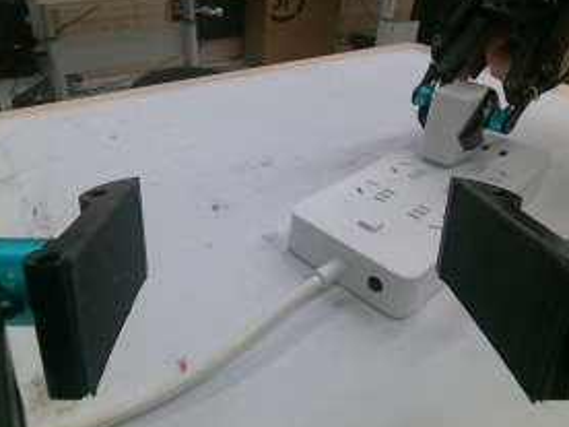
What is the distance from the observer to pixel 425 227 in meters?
0.27

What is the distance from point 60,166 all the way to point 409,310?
0.962ft

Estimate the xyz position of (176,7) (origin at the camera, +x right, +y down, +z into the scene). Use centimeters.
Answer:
(-54.3, -103.1, 217.5)

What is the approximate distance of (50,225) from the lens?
295 millimetres

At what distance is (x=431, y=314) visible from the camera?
253 mm

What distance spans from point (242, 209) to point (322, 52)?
275.7 cm

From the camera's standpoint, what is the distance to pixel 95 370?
0.08 m

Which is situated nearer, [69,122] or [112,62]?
[69,122]

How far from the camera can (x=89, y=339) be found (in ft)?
0.24

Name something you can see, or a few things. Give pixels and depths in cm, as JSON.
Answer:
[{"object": "charger", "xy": [458, 124], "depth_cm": 31.4}]

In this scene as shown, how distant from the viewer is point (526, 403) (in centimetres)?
21.3

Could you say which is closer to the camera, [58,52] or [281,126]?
[281,126]

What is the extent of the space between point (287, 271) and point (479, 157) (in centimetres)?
18.1

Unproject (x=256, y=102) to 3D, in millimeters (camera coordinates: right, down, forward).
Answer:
(-32, -125, 498)

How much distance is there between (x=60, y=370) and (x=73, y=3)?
1465mm

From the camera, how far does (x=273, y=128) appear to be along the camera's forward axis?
0.44 meters

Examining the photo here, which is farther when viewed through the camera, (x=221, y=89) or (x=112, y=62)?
(x=112, y=62)

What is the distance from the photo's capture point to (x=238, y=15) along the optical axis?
8.777 feet
